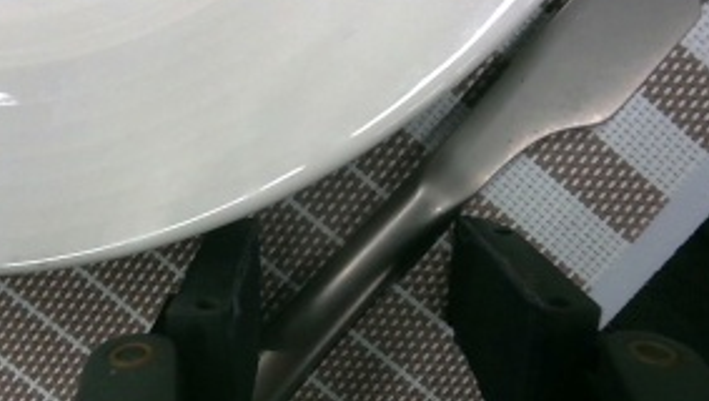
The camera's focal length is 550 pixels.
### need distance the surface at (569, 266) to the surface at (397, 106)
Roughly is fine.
Around 6cm.

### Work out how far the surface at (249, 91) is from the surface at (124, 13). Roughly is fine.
Around 3cm.

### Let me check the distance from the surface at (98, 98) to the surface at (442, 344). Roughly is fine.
Around 8cm.

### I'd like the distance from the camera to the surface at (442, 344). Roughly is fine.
Around 11cm.

